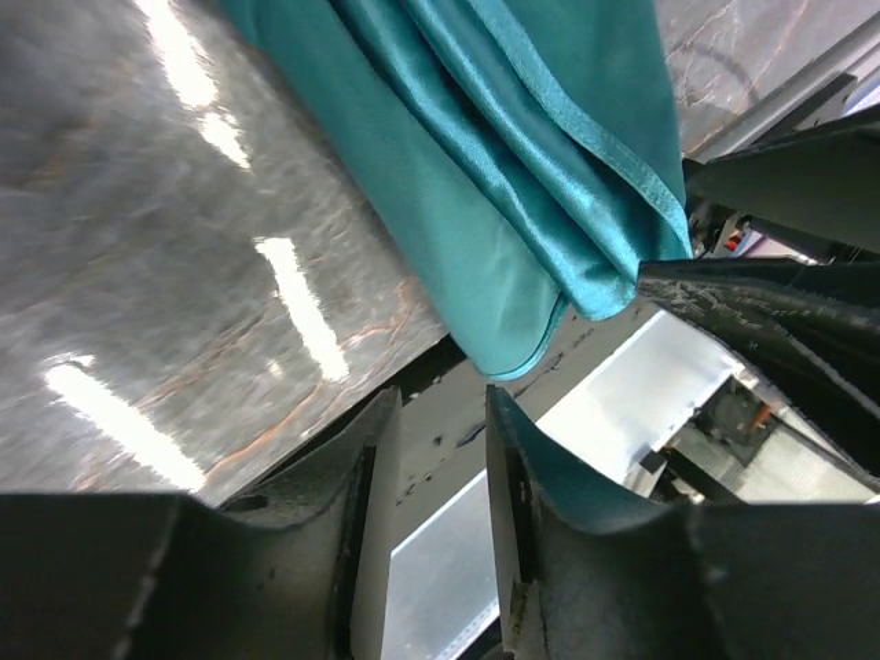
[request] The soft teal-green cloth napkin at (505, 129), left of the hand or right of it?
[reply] Right.
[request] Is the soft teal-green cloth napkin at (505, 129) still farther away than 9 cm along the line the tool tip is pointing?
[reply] No.
